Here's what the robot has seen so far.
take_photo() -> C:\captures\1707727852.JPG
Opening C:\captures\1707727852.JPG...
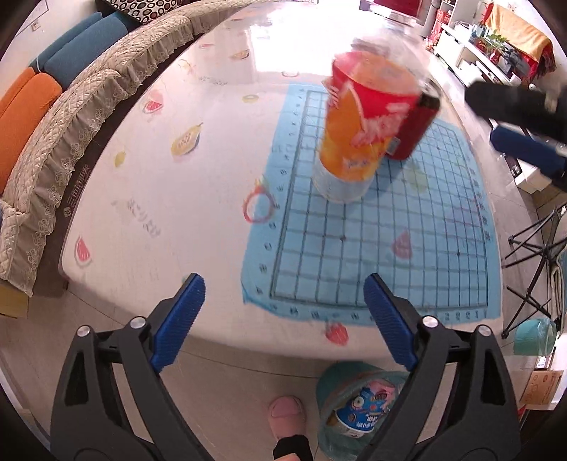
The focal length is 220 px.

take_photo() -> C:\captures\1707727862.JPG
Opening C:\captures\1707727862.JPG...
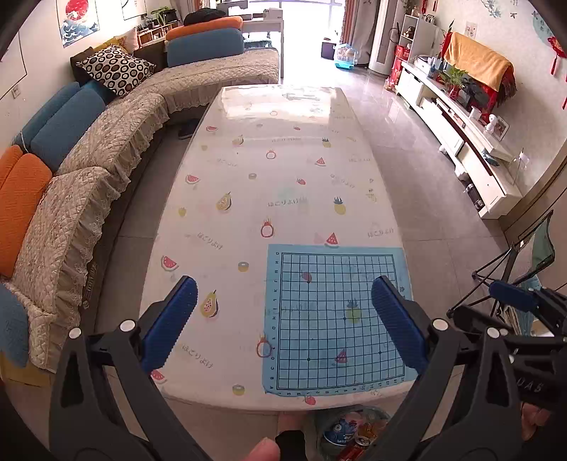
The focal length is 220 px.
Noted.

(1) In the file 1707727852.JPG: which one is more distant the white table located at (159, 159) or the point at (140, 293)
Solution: white table located at (159, 159)
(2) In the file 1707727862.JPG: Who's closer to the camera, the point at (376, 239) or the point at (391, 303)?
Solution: point at (391, 303)
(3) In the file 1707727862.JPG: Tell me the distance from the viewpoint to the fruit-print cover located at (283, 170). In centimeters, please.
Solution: 67.2
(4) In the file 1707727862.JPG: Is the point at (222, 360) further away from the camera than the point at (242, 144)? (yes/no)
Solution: no
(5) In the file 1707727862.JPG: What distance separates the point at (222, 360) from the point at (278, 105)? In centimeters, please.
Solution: 98.3
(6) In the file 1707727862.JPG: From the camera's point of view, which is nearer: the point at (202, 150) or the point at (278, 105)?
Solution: point at (202, 150)
